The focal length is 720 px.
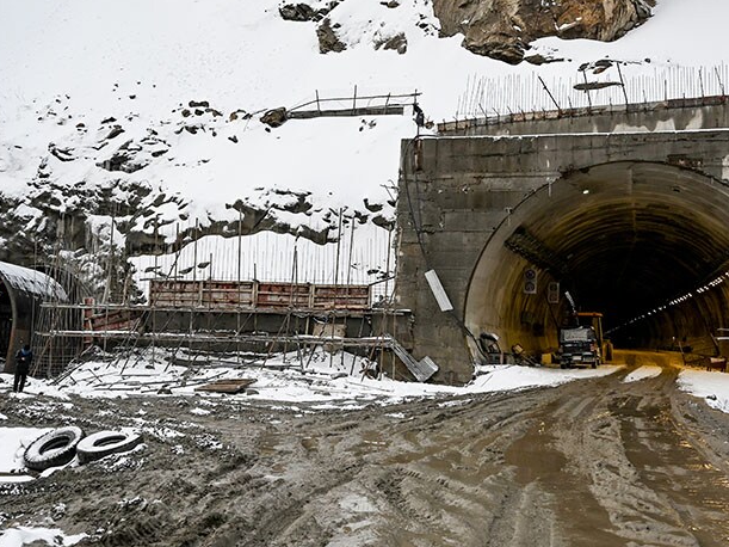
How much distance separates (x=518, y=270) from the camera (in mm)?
23848

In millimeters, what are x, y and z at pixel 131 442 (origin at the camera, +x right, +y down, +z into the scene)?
(-2974, 2154, 9082)

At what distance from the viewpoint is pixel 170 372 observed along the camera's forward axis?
19294 mm

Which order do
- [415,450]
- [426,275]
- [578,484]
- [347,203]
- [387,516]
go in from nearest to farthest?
[387,516] < [578,484] < [415,450] < [426,275] < [347,203]

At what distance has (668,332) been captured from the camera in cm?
4195

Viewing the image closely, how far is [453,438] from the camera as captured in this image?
10048mm

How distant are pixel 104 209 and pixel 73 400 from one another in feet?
45.9

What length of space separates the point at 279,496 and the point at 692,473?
4.49 metres

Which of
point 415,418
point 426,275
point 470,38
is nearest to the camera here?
point 415,418

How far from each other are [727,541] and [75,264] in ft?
80.1

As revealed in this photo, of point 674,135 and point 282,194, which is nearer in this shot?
point 674,135

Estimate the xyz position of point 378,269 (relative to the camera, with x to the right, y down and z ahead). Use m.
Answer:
(0.44, -0.14, 22.70)

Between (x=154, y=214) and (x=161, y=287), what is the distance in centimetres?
557

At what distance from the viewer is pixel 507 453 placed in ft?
29.3

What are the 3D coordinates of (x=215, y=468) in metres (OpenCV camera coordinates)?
(-1.60, 2.08, 7.64)

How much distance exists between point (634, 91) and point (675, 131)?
10687mm

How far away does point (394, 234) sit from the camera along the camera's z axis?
22712 mm

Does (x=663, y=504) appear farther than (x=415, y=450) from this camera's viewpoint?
No

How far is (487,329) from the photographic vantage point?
71.2ft

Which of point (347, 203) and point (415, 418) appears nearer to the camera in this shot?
point (415, 418)

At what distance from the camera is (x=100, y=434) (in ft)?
30.1

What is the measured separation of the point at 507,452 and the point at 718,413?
624 cm

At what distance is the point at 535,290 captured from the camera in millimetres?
25883
